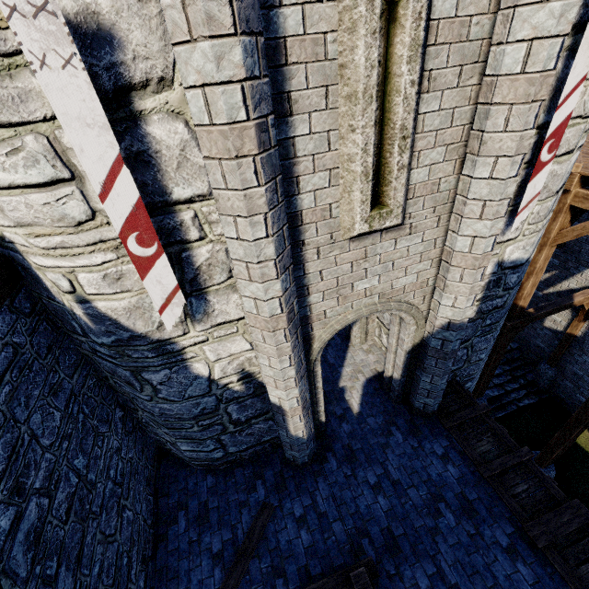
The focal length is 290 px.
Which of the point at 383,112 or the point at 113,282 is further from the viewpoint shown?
the point at 113,282

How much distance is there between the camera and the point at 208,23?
6.11 feet

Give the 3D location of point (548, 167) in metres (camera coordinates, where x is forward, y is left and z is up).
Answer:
(3.87, -3.33, 1.67)

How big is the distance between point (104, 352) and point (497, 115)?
5.55m

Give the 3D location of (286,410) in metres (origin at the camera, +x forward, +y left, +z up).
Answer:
(4.62, 0.12, -1.83)

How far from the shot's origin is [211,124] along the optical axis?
2.25 m

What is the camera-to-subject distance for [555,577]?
4.38m

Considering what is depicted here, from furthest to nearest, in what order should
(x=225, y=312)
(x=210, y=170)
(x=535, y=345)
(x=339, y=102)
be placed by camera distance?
(x=535, y=345), (x=225, y=312), (x=339, y=102), (x=210, y=170)

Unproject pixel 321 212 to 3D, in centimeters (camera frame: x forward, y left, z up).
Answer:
(346, -32, 97)

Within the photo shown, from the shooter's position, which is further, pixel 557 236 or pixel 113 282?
pixel 557 236

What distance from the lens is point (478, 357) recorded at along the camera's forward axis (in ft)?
22.6

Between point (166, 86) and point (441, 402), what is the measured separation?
7410 millimetres

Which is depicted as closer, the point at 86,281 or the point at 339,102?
the point at 339,102

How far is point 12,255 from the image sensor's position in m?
3.43

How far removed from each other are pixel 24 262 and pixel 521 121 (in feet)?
18.4

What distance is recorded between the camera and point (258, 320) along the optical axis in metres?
3.52

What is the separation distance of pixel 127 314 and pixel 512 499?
686cm

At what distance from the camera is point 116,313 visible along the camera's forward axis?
3.46 metres

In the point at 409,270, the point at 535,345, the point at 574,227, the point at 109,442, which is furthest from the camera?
the point at 535,345

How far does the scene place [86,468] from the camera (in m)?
4.05

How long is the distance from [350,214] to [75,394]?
4574 mm

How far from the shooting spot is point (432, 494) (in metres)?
5.34

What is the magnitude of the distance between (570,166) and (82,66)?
20.3ft
